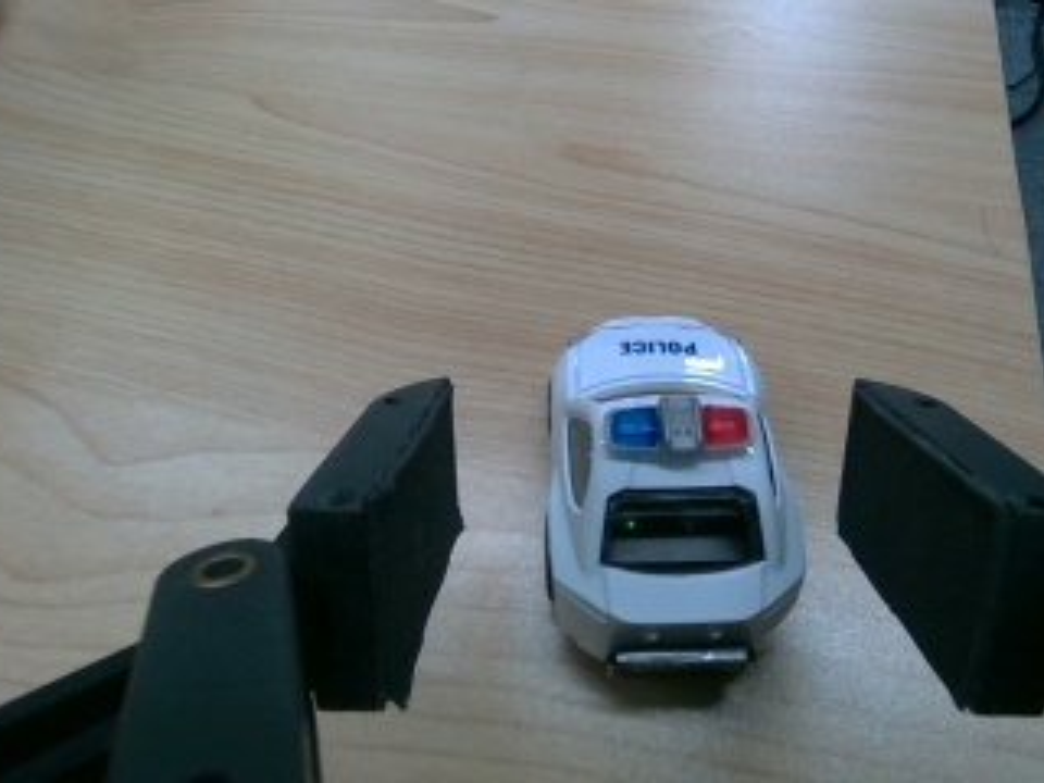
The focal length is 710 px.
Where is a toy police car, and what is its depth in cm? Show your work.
Location: (673, 523)
Edge pixels: (549, 494), (791, 494)
Span in pixels = 791 − 549 = 242 px
True span ≈ 3.8 cm
Depth = focal length × true span ÷ span in pixels = 710 × 3.8 ÷ 242 = 11.1 cm
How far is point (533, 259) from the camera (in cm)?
16.9
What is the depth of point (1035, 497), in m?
0.068
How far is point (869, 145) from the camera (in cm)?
19.0
